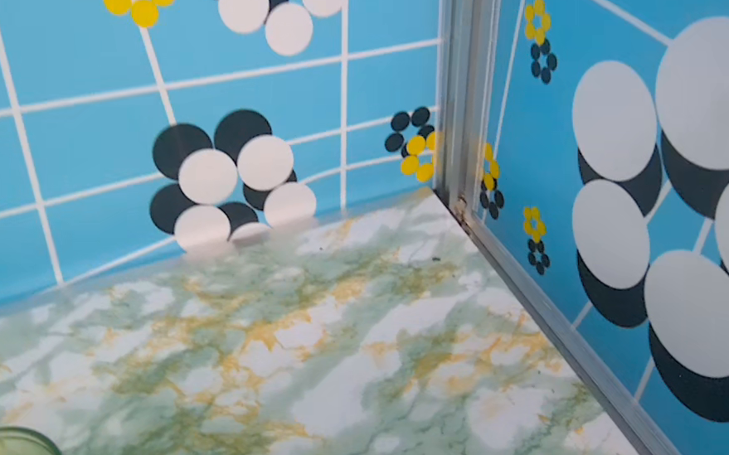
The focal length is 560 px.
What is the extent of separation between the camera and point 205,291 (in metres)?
0.48

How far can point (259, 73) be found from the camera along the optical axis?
490 millimetres

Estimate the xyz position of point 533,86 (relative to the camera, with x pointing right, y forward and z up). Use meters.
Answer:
(0.136, 0.483, 0.108)

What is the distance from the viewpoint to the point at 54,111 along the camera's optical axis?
441 mm

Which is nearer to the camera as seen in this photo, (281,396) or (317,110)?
(281,396)

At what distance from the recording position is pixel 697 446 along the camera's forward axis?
400 mm

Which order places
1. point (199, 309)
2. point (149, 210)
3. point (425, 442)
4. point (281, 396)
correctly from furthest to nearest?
point (149, 210), point (199, 309), point (281, 396), point (425, 442)

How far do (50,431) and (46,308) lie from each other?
0.421 ft

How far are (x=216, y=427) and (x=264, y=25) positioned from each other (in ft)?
1.01

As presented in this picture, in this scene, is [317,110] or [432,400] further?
[317,110]

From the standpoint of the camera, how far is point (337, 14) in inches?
19.19

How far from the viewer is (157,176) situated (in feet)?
1.66

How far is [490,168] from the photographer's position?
57.6 centimetres

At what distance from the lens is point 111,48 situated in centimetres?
43.3

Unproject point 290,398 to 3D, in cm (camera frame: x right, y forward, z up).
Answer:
(-5.4, 39.9, -11.7)

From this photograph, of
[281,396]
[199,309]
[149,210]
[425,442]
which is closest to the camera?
[425,442]

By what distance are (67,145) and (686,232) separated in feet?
1.54

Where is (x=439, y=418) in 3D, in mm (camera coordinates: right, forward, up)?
(50, 387, -123)

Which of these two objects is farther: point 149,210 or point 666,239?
point 149,210

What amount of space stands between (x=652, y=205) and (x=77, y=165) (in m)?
0.45

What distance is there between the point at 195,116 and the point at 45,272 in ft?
0.69

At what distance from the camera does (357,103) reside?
0.54m

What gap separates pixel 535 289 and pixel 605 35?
224mm
